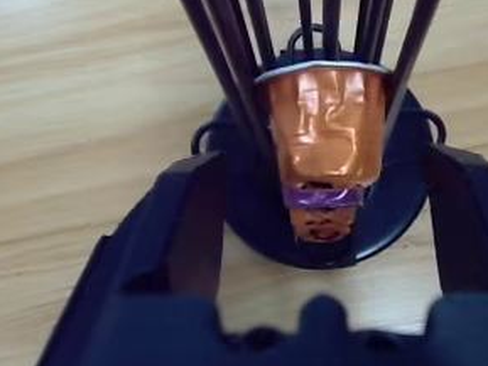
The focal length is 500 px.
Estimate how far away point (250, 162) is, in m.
0.235
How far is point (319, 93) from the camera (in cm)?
10.5
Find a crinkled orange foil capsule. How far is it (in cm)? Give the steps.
Position in the image: (328, 105)
Edge pixels: (279, 160), (382, 138)
Size in the image = sqrt((382 - 279)^2 + (160 - 138)^2) = 105 px
Physical size ≈ 2.3 cm
Distance = focal length * physical size / size in the image = 500 * 2.3 / 105 = 11.0 cm
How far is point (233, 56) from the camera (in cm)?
10.5
